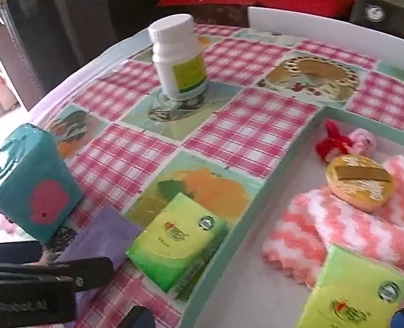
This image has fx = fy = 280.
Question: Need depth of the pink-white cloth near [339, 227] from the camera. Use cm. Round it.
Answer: 15 centimetres

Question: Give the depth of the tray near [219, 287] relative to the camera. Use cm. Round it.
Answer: 17 centimetres

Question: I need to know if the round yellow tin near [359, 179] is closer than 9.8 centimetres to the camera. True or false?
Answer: false

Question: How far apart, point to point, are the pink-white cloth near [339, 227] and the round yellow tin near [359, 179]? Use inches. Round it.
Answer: 2 inches

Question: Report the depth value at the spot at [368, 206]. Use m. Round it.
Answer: 0.16 metres

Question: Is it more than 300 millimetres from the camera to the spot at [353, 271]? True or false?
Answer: false

